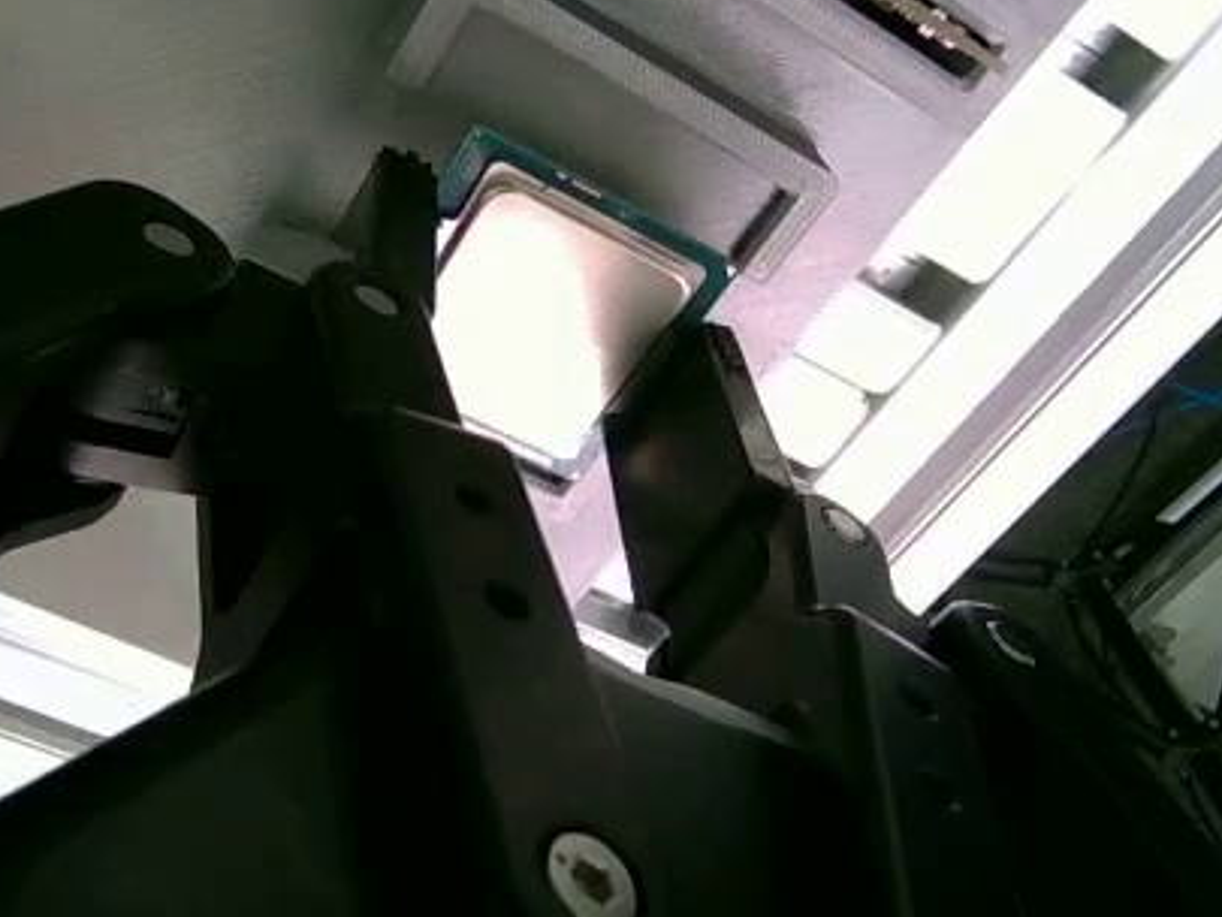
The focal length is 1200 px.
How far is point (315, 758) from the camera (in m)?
0.072
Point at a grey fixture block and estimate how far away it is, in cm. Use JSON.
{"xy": [511, 55], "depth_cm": 14.6}
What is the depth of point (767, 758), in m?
0.087
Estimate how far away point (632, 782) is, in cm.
7.2
